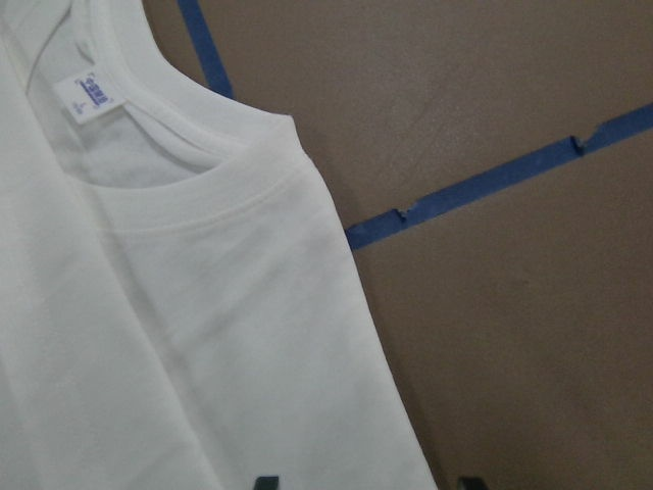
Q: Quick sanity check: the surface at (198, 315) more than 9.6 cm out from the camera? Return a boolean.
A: True
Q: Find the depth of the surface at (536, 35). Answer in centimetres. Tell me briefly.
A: It's roughly 21.1 cm from the lens.
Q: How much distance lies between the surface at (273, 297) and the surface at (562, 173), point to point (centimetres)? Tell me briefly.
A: About 12.4 cm apart.
